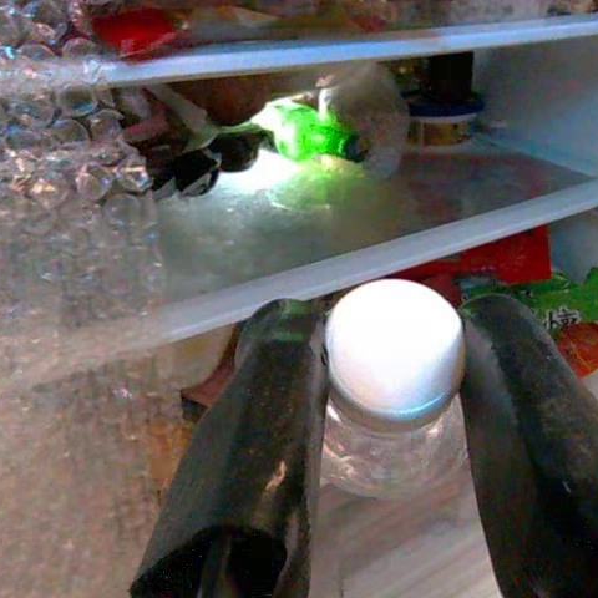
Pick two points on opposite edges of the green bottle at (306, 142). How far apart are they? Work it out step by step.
True span ≈ 5.6 cm
Edge pixels: (300, 159), (318, 113)
Span in the image = √((318 - 300)² + (159 - 113)²) = 49 px
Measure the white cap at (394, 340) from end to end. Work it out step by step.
True span ≈ 2.7 cm
Edge pixels: (389, 279), (402, 429)
Span in the image = √((402 - 389)² + (429 - 279)²) = 151 px
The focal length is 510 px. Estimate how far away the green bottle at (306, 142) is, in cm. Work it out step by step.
Distance from the camera = focal length · true span / span in the image = 510 · 5.6 / 49 = 58.3 cm
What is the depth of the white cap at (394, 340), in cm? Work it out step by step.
Distance from the camera = focal length · true span / span in the image = 510 · 2.7 / 151 = 9.1 cm
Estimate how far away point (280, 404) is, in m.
0.07
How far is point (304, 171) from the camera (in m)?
0.58
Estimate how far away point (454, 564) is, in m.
0.67
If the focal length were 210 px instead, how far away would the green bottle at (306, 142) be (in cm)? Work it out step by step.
Distance from the camera = focal length · true span / span in the image = 210 · 5.6 / 49 = 24.0 cm
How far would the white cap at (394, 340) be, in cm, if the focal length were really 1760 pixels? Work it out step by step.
Distance from the camera = focal length · true span / span in the image = 1760 · 2.7 / 151 = 31.5 cm
